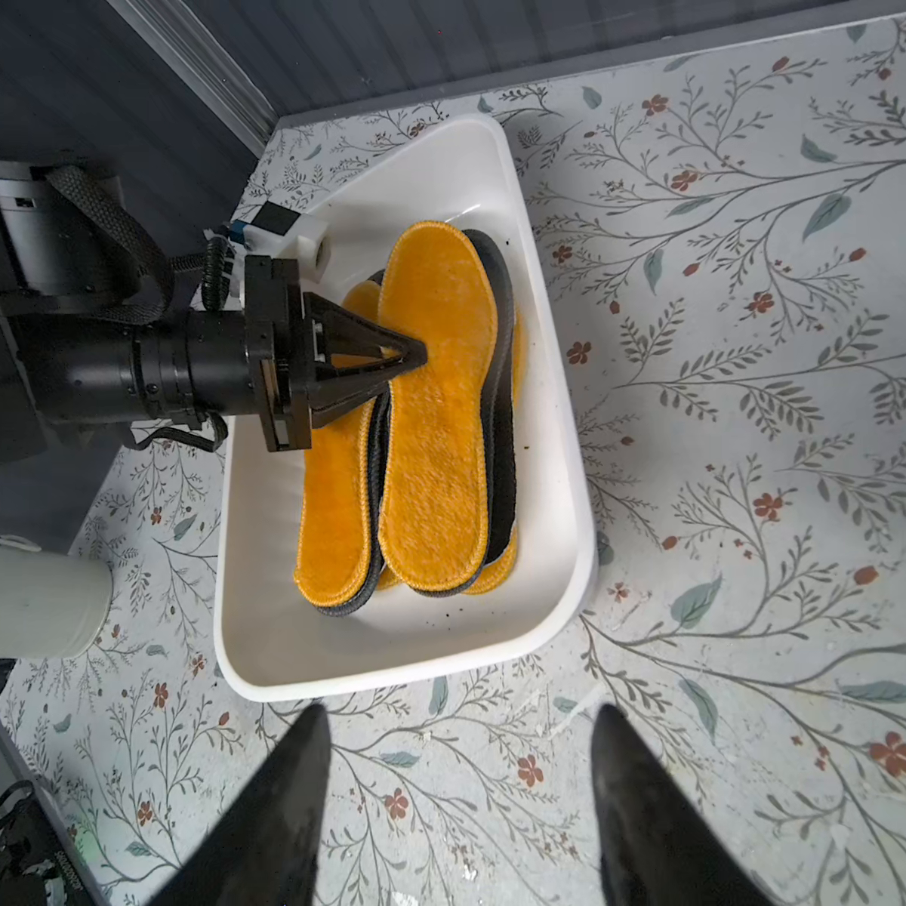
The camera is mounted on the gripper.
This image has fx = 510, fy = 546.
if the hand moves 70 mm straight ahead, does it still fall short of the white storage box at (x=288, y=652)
yes
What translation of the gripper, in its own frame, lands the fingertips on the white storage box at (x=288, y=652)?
left: 11.5 cm, down: 16.7 cm, forward: 17.1 cm
